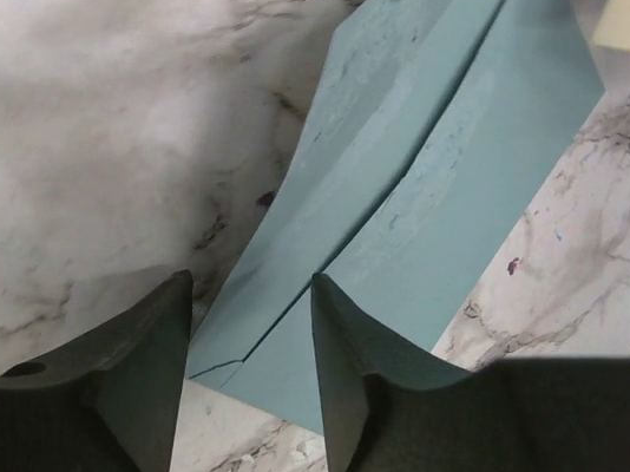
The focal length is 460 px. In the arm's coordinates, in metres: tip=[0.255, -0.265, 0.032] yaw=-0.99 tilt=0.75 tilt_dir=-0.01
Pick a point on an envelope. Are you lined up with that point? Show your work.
Envelope: at (460, 83)
Spot straight below the gripper: (228, 264)
Gap right in the image: about 0.101 m
Gap up in the image: about 0.062 m
Image right, in the arm's axes = (cos(yaw), sin(yaw)) = (cos(-0.99), sin(-0.99)) = (0.549, -0.836)
Image up, in the arm's axes = (-sin(yaw), cos(yaw)) = (0.836, 0.549)
Move = gap right * image right + gap up * image up = 0.101 * (0.549, -0.836) + 0.062 * (0.836, 0.549) = (0.107, -0.050) m
New position = tip + move = (0.255, -0.265) + (0.107, -0.050) = (0.362, -0.315) m
Length of the move = sqrt(0.107^2 + (-0.050)^2) = 0.118 m
Lined up (within 0.02 m)? 0.118 >= 0.02, so no
